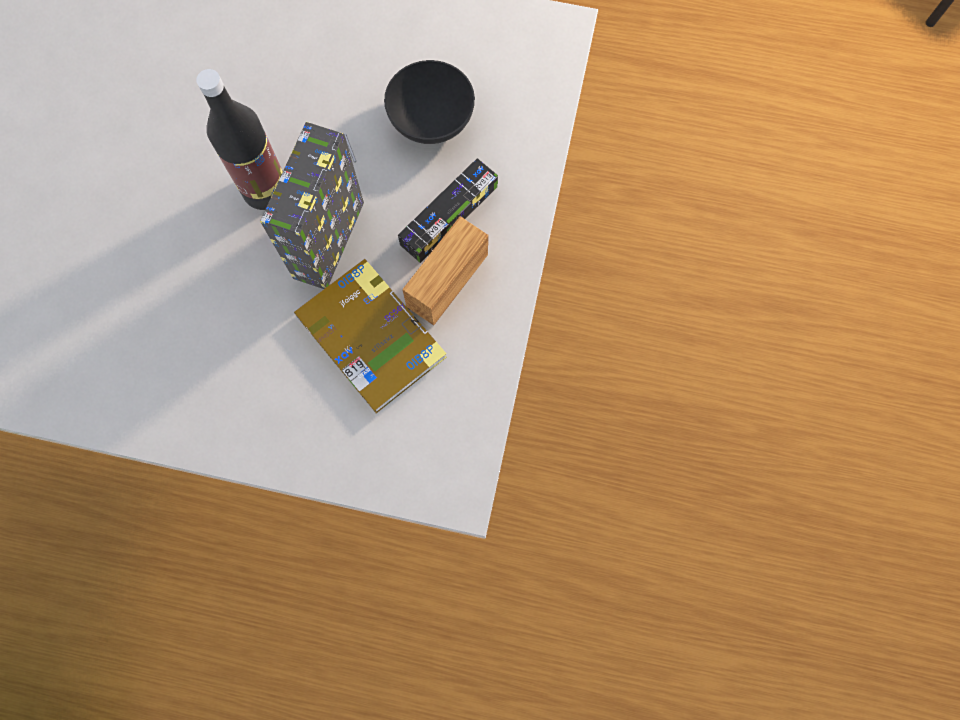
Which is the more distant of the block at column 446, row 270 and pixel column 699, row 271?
The farther one is pixel column 699, row 271.

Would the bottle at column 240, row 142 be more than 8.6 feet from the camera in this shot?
no

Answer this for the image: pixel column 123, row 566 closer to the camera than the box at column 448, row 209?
no

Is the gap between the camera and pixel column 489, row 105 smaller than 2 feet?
no

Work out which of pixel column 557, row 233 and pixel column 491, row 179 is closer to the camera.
Pixel column 491, row 179 is nearer the lens.

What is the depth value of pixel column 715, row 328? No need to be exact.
The camera is 7 feet from pixel column 715, row 328.

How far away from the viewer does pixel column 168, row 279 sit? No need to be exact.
I'd estimate 4 feet.

